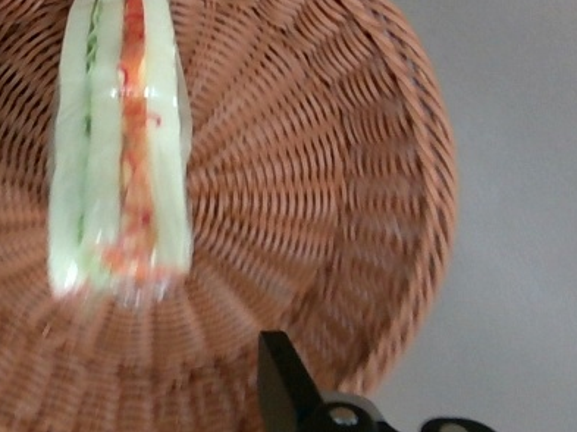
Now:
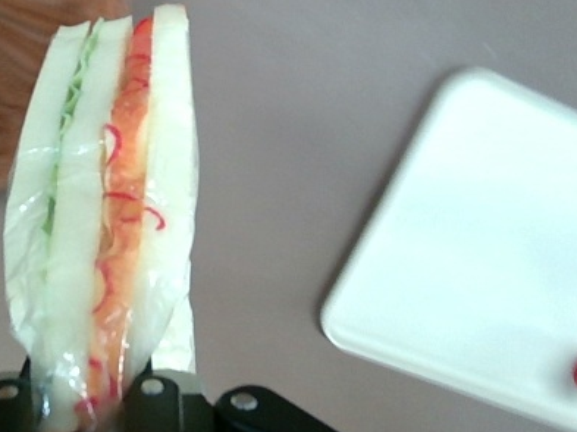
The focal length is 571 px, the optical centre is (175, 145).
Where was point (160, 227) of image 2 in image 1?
moved
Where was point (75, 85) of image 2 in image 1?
moved
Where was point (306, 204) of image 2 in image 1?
out of view
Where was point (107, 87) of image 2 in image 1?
moved
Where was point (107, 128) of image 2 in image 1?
moved
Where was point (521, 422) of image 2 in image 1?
out of view
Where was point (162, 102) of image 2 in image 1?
moved
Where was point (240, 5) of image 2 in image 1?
[522, 309]
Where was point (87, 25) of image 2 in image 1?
moved
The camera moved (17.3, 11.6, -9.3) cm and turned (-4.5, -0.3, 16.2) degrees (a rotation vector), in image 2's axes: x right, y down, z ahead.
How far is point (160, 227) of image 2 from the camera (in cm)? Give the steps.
Match in image 1: it moved, so can't triangulate
Depth ≈ 13.3 cm
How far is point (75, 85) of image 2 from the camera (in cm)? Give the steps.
Match in image 1: it moved, so can't triangulate
Depth ≈ 15.7 cm
